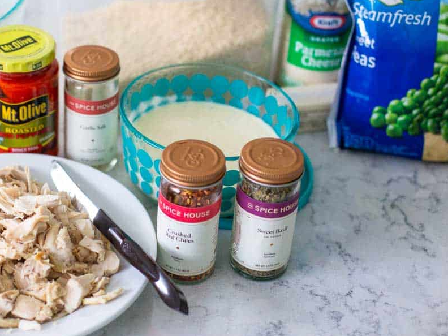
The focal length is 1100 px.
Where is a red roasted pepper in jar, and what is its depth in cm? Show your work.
Location: (17, 91)
Endpoints: (15, 26), (19, 150)
Size in pixels = √((19 − 15)² + (150 − 26)²) = 124 px
Actual size ≈ 10.5 cm
Distance from the camera = focal length × actual size / size in pixels = 1100 × 10.5 / 124 = 93.1 cm
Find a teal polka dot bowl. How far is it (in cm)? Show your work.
Location: (198, 90)
Endpoints: (122, 133), (287, 94)
Size in pixels = √((287 − 122)² + (133 − 94)²) = 170 px
Actual size ≈ 15.4 cm
Distance from the camera = focal length × actual size / size in pixels = 1100 × 15.4 / 170 = 99.6 cm
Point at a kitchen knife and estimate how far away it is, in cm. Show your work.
Location: (122, 241)
Endpoints: (51, 161), (187, 313)
Size in pixels = √((187 − 51)² + (313 − 161)²) = 204 px
Actual size ≈ 15.4 cm
Distance from the camera = focal length × actual size / size in pixels = 1100 × 15.4 / 204 = 83.0 cm
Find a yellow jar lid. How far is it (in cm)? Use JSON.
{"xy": [16, 48], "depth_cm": 91.9}
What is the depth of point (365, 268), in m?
0.893
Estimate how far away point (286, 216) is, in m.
0.833
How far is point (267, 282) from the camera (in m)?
0.876
